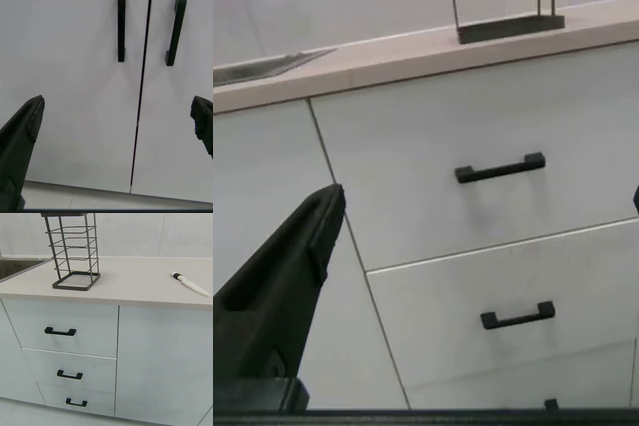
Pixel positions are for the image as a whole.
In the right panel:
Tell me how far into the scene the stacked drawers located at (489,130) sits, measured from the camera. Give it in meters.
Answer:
0.416 meters
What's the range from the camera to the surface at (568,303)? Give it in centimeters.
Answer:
53.0 centimeters
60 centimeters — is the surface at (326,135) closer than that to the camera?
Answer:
yes
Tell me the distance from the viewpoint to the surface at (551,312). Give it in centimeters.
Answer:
51.2 centimeters
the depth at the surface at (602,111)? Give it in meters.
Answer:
0.414 meters
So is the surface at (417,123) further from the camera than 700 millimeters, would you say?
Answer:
no
